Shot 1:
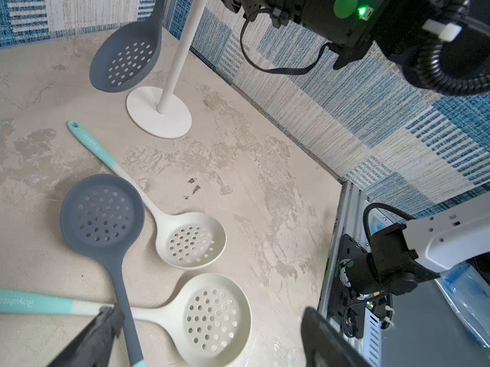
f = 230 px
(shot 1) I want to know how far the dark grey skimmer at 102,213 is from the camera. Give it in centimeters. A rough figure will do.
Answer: about 29 centimetres
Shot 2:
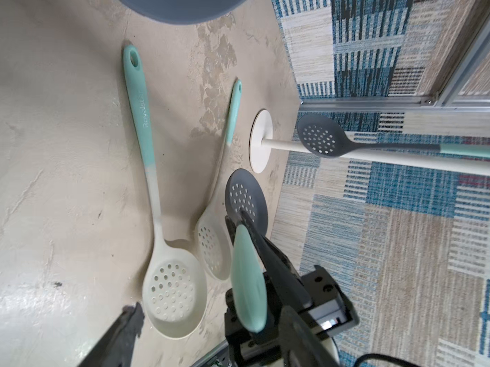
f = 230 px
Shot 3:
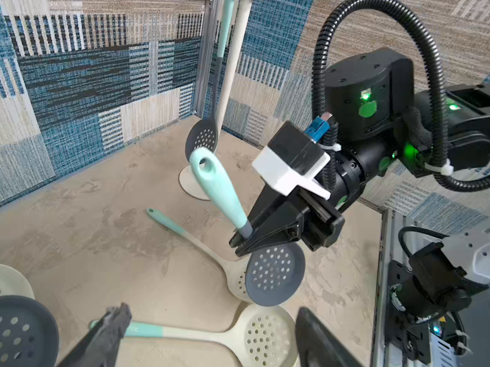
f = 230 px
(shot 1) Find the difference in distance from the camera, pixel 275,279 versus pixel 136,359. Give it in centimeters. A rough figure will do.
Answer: about 18 centimetres
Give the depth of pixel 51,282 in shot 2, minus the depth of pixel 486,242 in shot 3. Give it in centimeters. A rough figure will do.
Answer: -22 centimetres
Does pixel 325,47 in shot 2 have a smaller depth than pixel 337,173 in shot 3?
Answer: no
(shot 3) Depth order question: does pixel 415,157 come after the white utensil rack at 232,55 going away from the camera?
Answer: no
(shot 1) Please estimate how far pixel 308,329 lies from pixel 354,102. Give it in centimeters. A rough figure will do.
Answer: about 64 centimetres
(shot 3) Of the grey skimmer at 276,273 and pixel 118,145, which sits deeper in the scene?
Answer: pixel 118,145
